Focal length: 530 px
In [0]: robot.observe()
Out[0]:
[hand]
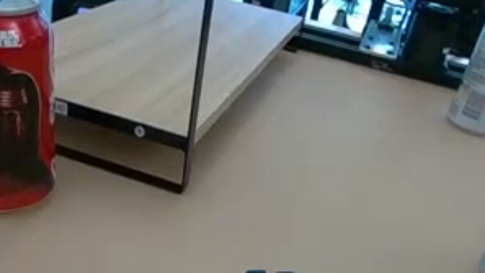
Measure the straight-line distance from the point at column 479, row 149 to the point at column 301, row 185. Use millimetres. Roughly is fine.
232
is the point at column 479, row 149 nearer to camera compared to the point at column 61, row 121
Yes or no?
no
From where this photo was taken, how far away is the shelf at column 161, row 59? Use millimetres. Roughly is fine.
477
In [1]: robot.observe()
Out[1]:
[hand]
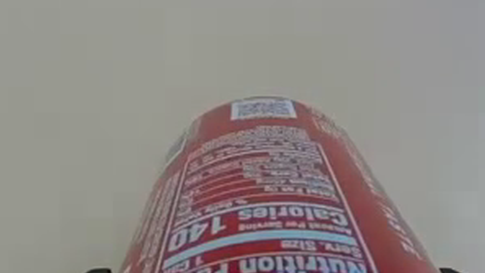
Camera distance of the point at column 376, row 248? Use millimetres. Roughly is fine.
80
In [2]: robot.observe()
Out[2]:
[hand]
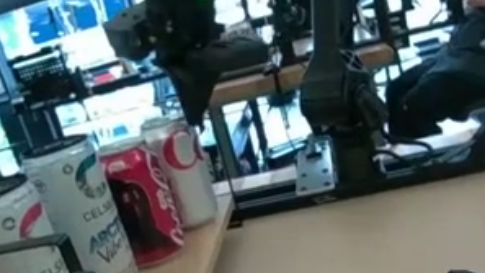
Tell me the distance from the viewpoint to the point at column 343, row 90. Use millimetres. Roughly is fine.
647
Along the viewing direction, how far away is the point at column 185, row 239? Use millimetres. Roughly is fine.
569
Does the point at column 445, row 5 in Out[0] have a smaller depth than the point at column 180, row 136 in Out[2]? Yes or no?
no
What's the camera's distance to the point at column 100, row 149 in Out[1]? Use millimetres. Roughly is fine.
227
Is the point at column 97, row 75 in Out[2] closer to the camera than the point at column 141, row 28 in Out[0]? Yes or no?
no
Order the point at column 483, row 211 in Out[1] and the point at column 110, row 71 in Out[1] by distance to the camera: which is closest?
point at column 110, row 71 in Out[1]
